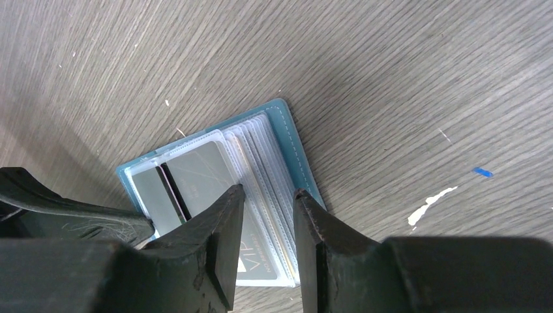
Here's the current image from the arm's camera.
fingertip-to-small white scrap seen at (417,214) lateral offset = 3.0 inches right.
